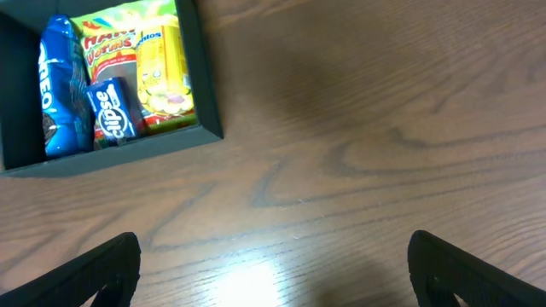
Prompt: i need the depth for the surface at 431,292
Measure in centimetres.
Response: 8.0

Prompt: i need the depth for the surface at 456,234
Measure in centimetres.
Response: 29.4

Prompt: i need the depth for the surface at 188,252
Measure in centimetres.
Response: 31.3

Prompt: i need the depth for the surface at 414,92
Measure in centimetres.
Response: 31.5

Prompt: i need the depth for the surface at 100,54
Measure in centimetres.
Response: 31.9

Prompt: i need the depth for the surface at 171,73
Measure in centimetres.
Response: 25.9

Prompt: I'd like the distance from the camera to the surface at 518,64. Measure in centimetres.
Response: 30.9

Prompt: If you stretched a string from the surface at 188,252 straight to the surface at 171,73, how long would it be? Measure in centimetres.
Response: 19.6

